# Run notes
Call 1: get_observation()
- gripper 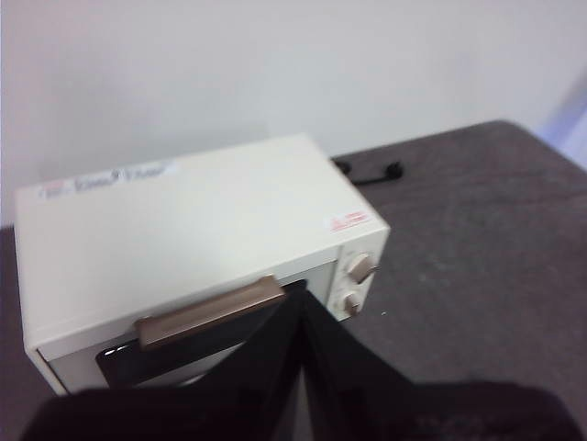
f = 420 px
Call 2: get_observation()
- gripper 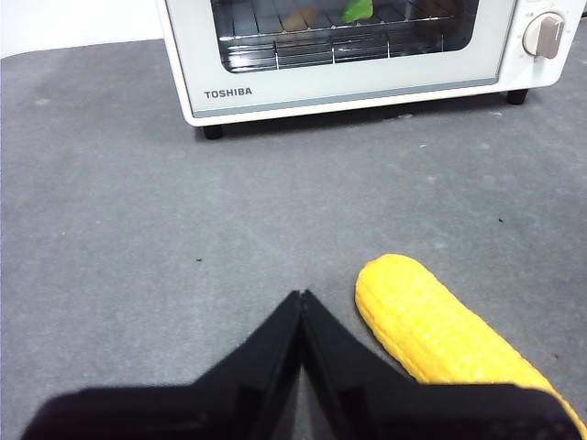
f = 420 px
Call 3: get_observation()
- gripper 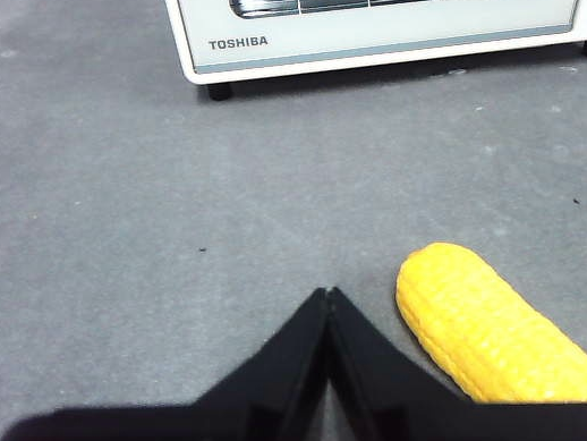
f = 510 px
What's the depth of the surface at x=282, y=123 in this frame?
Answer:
39.2 cm
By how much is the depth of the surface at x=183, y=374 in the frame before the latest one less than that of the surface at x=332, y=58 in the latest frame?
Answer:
15.6 cm
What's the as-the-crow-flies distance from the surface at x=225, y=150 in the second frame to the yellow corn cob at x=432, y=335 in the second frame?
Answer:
28.1 cm
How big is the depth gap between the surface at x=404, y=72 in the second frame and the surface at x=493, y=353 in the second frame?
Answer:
21.1 cm
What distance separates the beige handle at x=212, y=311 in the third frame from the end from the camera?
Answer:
38.5 cm
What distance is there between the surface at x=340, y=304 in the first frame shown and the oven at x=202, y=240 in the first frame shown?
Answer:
21.0 cm
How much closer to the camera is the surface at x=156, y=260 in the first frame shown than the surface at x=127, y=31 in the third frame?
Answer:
15.2 cm
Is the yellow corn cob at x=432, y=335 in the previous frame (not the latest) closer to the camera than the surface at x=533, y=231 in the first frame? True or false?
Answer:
True
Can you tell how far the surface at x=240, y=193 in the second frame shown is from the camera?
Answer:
35.2 cm
